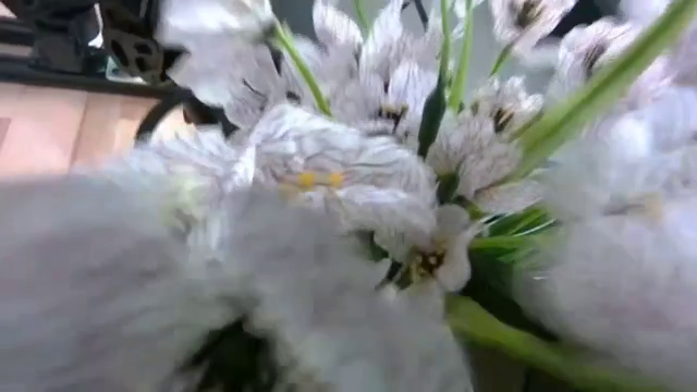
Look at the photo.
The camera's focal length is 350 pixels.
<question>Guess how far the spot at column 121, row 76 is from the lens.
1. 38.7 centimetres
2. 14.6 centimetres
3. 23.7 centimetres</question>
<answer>1</answer>
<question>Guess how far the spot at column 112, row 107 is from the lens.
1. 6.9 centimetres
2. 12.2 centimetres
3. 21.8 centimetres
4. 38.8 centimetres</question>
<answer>4</answer>
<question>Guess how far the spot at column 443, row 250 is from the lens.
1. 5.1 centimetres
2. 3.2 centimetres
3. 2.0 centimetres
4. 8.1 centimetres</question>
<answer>4</answer>
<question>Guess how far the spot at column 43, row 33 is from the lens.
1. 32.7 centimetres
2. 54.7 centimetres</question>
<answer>1</answer>
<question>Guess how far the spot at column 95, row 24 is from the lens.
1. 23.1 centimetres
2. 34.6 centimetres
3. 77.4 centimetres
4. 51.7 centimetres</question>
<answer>2</answer>
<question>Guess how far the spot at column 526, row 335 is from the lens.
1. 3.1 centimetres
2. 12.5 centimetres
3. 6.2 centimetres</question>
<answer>3</answer>
